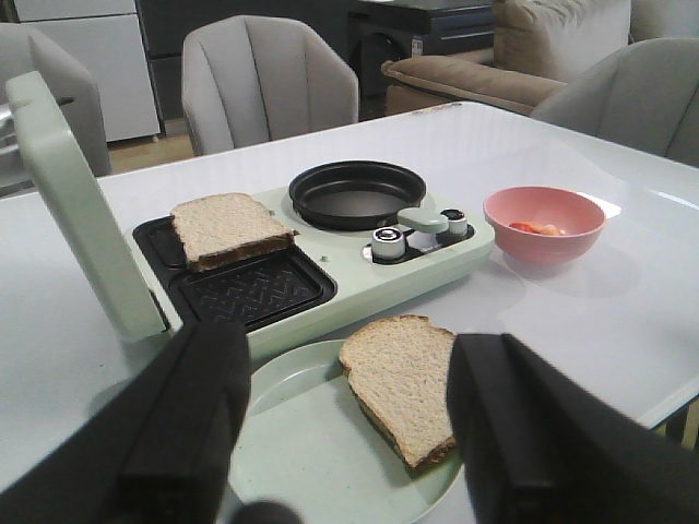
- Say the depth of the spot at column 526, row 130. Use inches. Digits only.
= 41.2
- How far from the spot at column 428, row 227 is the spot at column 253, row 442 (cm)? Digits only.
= 24.3
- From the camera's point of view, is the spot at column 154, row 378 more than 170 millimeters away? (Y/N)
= N.
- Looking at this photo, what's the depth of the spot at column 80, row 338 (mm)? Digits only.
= 525
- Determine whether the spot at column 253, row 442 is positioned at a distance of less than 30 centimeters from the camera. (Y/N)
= N.
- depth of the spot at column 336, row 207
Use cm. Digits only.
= 64.2
